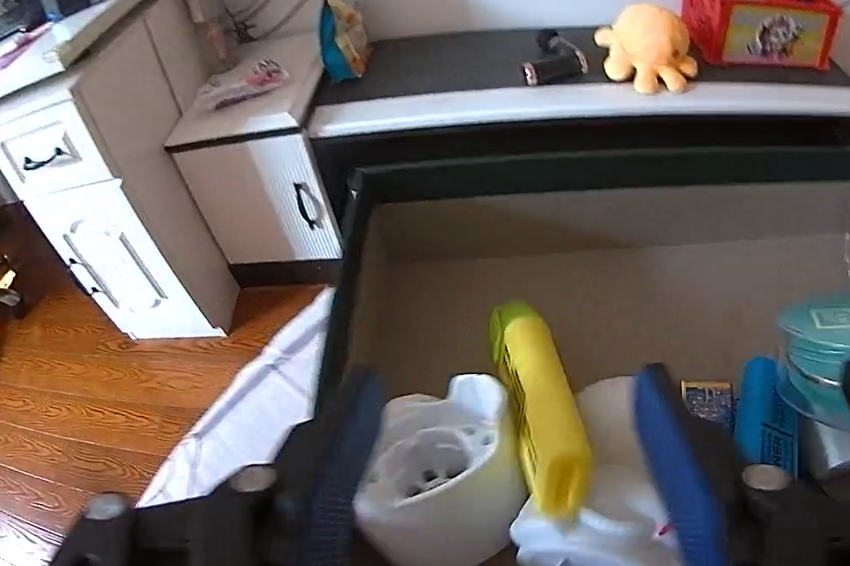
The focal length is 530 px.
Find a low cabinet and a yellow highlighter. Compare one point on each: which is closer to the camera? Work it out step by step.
Low cabinet: at (594, 103), depth ≈ 91.1 cm
Yellow highlighter: at (539, 405), depth ≈ 14.2 cm
Depths: 14.2 < 91.1
Closer: yellow highlighter
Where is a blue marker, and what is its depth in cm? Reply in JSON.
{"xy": [764, 426], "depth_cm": 15.0}
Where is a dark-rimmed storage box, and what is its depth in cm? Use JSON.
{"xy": [628, 175], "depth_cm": 21.8}
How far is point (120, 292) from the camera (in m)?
0.93
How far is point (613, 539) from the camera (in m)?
0.12
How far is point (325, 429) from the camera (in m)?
0.09
